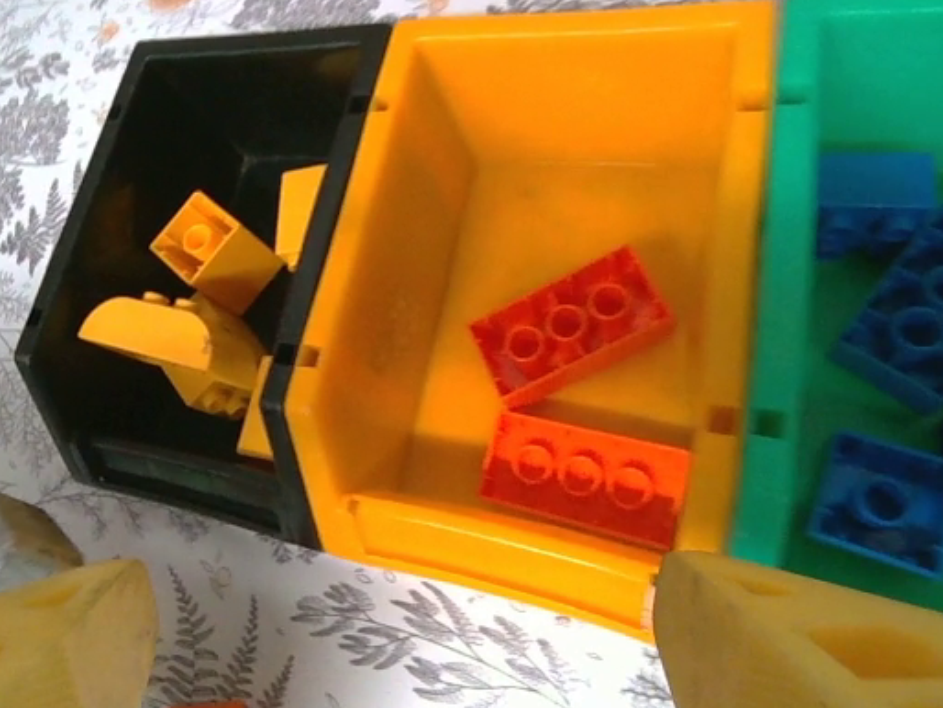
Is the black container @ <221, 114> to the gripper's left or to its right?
left

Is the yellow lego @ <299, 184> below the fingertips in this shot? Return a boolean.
false

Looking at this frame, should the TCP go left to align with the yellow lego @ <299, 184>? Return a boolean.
true

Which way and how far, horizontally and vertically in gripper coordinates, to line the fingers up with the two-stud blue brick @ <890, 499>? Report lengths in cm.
right by 13.6 and down by 5.7

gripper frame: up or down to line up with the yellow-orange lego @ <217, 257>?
down

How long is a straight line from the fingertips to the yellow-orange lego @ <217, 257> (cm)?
21.7

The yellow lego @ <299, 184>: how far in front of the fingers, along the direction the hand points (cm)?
22.3

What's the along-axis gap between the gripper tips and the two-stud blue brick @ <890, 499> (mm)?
86

